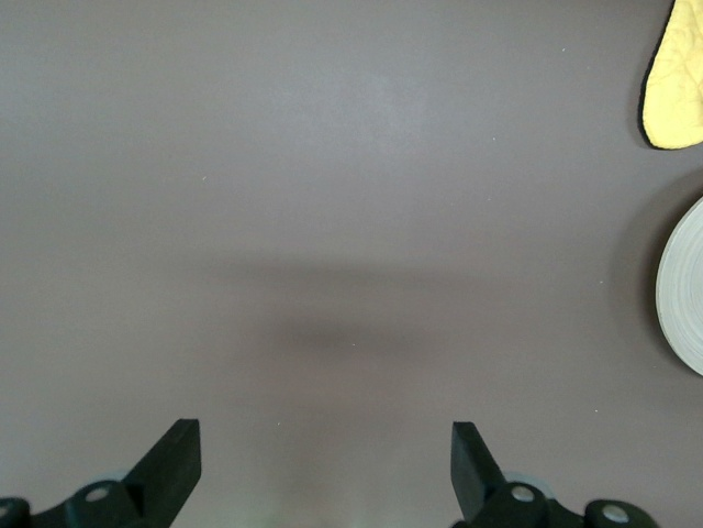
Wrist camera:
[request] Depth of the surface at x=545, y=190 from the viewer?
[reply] Approx. 54.4 cm.
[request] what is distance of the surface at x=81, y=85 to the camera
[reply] Approx. 52.2 cm.
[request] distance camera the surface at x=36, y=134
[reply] Approx. 53.5 cm.
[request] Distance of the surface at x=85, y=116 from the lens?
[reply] Approx. 53.0 cm.
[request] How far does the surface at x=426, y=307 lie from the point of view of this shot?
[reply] Approx. 57.7 cm.
